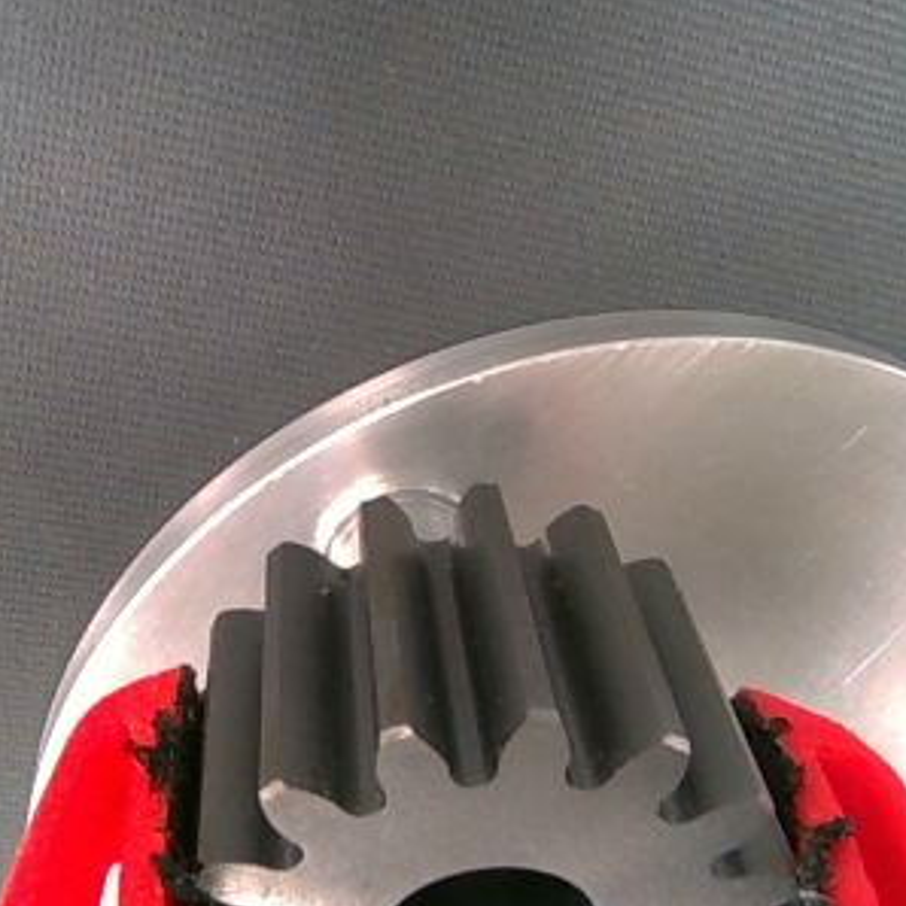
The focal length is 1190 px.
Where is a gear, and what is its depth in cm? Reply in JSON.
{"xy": [491, 822], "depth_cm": 7.5}
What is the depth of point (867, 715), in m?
0.134
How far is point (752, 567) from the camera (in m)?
0.122
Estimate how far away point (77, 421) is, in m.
0.115
